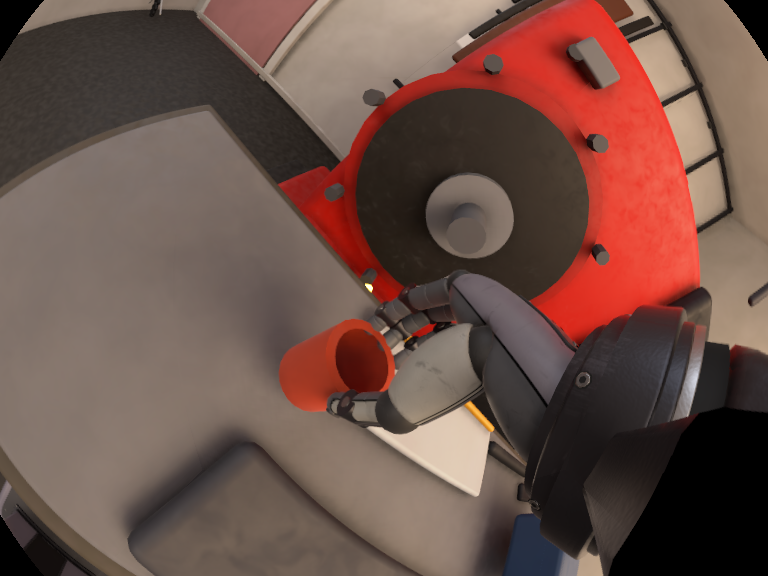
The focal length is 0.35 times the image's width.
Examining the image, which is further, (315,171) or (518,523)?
(315,171)

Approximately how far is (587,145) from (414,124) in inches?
13.56

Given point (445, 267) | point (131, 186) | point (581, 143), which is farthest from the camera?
point (445, 267)

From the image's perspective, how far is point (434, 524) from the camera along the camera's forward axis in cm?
22.9

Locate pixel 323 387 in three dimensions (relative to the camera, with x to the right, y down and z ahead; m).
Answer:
(-0.032, 0.053, 0.135)

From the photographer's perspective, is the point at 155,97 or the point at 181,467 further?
the point at 155,97

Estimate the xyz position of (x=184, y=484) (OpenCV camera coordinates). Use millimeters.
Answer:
(-130, 128, 106)

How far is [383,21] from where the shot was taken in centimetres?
126.8

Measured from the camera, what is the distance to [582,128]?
37.2 cm

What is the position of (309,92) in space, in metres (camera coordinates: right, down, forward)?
(-0.622, -1.633, 1.772)

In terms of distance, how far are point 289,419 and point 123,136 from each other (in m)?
0.309

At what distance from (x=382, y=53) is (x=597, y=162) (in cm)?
184.4

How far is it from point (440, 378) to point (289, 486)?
0.476ft

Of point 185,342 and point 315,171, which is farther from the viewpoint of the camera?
point 315,171

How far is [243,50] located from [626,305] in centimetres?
315.7

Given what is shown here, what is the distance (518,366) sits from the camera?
0.198ft

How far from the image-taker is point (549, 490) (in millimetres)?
35

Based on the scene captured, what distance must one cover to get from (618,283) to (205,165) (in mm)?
855

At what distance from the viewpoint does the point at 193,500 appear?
0.299 feet

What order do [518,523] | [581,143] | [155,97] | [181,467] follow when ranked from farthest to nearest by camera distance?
[155,97], [581,143], [518,523], [181,467]

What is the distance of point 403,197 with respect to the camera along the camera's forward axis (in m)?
0.555

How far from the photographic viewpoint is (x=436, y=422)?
28.0 centimetres

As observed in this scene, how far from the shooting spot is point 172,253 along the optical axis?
0.164 metres
